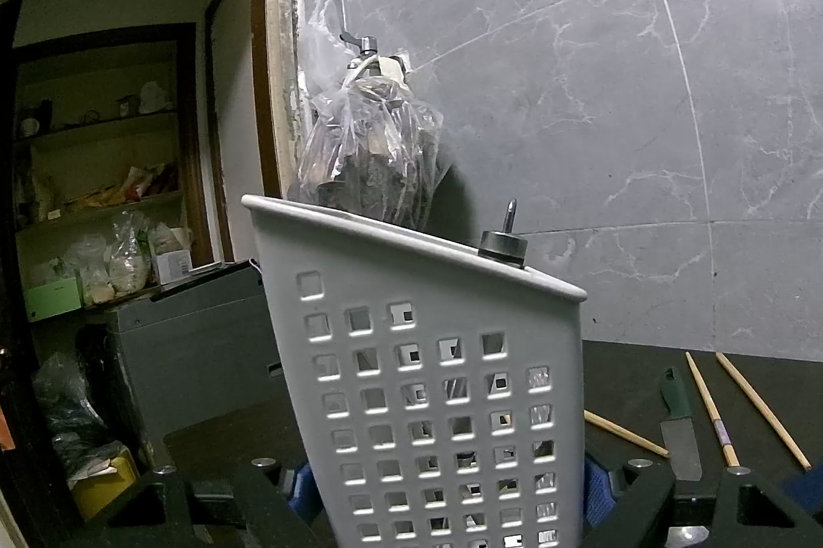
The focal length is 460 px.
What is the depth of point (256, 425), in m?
0.427
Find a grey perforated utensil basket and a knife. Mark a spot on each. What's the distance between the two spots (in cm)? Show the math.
Grey perforated utensil basket: pixel (432, 363), depth ~ 10.0 cm
Knife: pixel (678, 429), depth ~ 29.7 cm
Difference in the image plane ~ 17.7 cm
Depth difference = 29.7 - 10.0 = 19.7 cm
Straight-line distance = sqrt(difference in the image plane**2 + depth difference**2) = sqrt(17.7**2 + 19.7**2) = 26.5 cm
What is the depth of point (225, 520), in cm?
8.9
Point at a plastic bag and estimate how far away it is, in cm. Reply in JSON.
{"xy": [368, 160], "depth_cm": 51.2}
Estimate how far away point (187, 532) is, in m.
0.064
